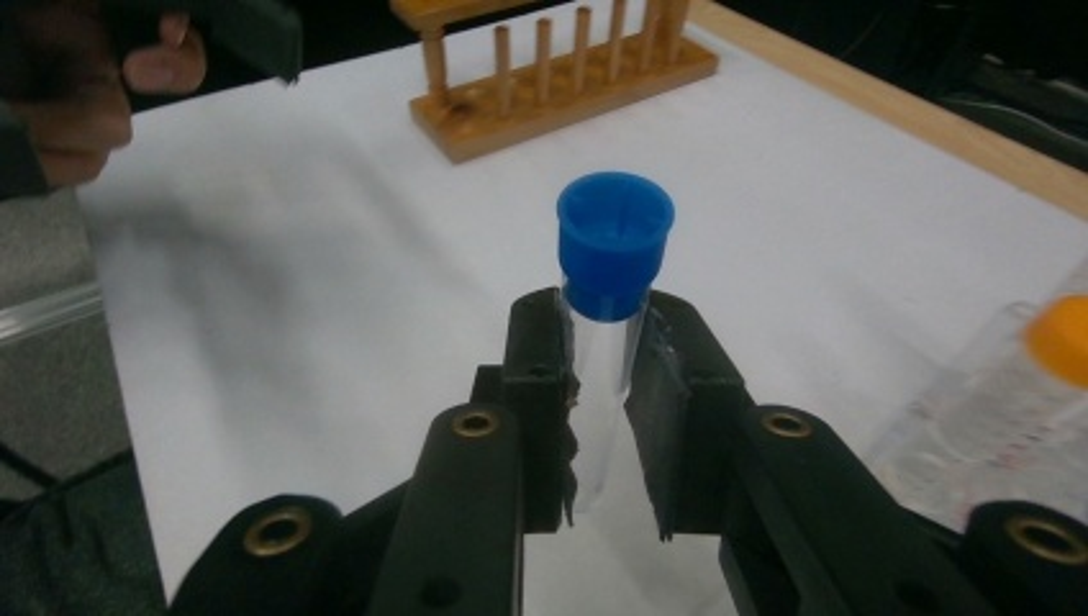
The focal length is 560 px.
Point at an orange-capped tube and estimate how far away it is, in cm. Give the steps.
Location: (1058, 340)
Endpoints: (1055, 301), (1055, 376)
Apparent span = 376 − 301 = 75 px
Real span ≈ 1.7 cm
Depth = focal length × real span / apparent span = 560 × 1.7 / 75 = 12.7 cm
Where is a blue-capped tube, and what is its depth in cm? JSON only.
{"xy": [614, 252], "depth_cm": 6.3}
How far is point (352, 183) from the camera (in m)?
0.351
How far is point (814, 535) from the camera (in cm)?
5.3
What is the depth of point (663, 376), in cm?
8.3
